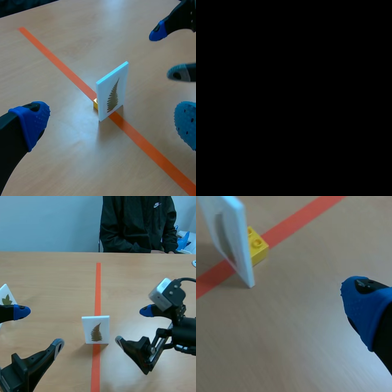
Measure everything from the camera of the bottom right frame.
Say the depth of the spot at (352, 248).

26.0 cm

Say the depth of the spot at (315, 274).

24.7 cm

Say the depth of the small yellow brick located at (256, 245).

22.4 cm

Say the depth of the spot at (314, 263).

25.2 cm

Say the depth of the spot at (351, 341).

22.6 cm

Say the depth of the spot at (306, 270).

24.9 cm

